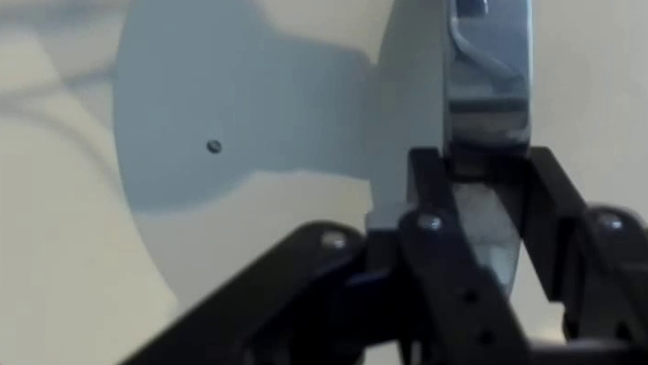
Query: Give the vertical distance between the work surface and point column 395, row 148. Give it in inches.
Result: 6.3 inches
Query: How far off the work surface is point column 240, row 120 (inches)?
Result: 6.2 inches
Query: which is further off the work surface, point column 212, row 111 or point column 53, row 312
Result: Point column 212, row 111
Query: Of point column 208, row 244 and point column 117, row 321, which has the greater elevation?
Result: Point column 208, row 244
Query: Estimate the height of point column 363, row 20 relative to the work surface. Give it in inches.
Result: 6.2 inches
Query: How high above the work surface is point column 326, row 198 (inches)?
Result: 6.3 inches
